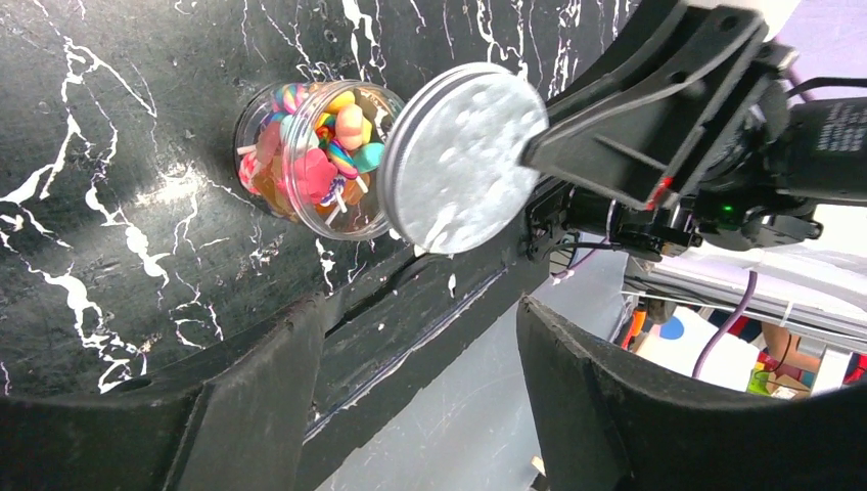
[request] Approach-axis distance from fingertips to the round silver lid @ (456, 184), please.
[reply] 5.8cm
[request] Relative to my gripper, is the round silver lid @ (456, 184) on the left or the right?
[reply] right
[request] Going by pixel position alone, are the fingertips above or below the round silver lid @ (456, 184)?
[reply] below
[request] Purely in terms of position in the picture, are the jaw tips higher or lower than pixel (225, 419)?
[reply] higher
